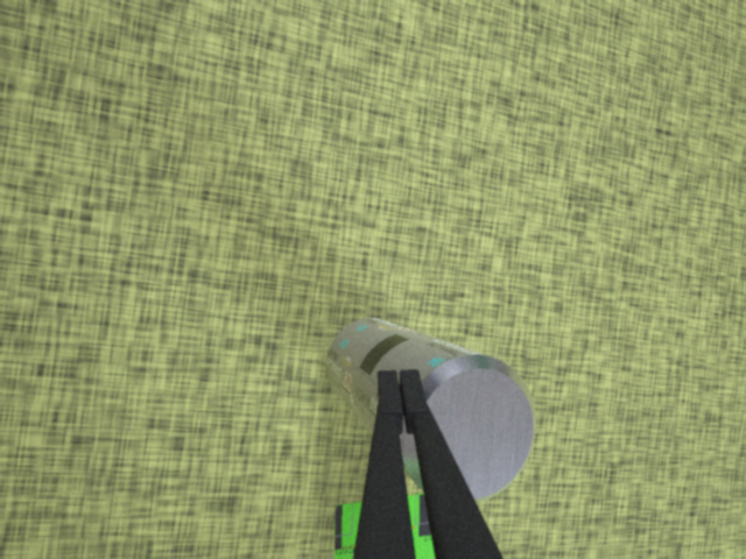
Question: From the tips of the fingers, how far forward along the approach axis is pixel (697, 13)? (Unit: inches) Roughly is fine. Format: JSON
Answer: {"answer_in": 10}

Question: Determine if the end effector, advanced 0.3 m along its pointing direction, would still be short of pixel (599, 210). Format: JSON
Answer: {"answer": false}

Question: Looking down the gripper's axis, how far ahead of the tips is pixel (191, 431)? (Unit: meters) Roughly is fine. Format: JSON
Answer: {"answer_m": 0.09}

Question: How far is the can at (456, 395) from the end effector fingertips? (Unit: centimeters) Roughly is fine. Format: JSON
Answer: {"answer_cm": 2}

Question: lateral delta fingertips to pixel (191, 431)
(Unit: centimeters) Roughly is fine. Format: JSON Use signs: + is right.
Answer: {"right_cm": -11}

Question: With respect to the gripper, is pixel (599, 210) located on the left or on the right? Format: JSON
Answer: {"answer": "right"}

